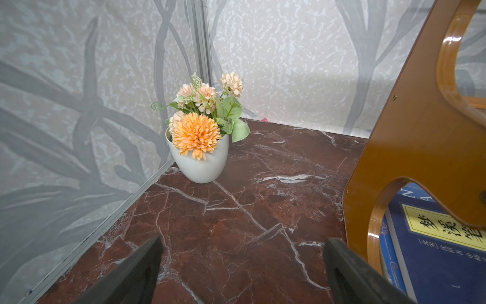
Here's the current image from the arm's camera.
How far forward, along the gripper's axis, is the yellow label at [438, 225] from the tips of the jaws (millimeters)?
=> 63 millimeters or so.
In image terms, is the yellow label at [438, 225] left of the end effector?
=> no
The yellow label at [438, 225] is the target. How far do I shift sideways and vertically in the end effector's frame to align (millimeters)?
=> The gripper should go 204 millimeters to the right and 56 millimeters down.
